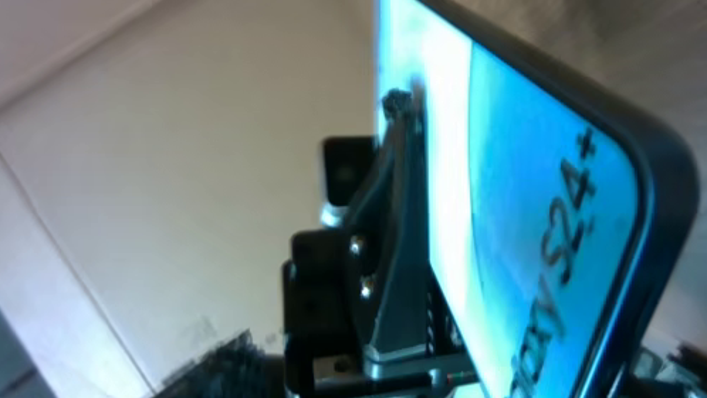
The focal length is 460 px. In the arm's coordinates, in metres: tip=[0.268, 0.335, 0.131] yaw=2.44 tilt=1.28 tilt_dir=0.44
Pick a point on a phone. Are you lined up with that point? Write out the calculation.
Phone: pixel (564, 181)
Spot straight below the gripper: (492, 309)
Gap right in the picture ≈ -0.015 m (measured parallel to the ground, though from here the point appears right of the landing spot)
Gap up in the picture ≈ 0.032 m
Picture right, in the arm's axes = (cos(yaw), sin(yaw)) = (cos(2.44), sin(2.44)) = (-0.764, 0.645)
Picture up, in the arm's axes = (-sin(yaw), cos(yaw)) = (-0.645, -0.764)
Move = gap right × picture right + gap up × picture up = -0.015 × (-0.764, 0.645) + 0.032 × (-0.645, -0.764) = (-0.009, -0.034) m
Target = tip + move = (0.268, 0.335) + (-0.009, -0.034) = (0.259, 0.301) m
Length of the move = √((-0.009)² + (-0.034)²) = 0.035 m
Lined up (within 0.02 m)? 0.035 ≥ 0.02, so no
